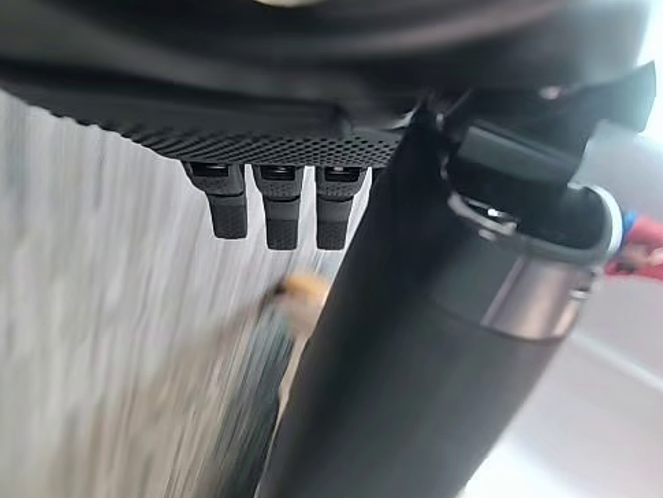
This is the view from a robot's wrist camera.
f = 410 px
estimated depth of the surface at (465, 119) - 6.2cm
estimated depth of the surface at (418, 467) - 7.4cm
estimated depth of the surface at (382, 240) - 7.0cm
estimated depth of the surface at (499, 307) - 6.1cm
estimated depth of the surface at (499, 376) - 6.5cm
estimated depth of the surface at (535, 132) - 6.1cm
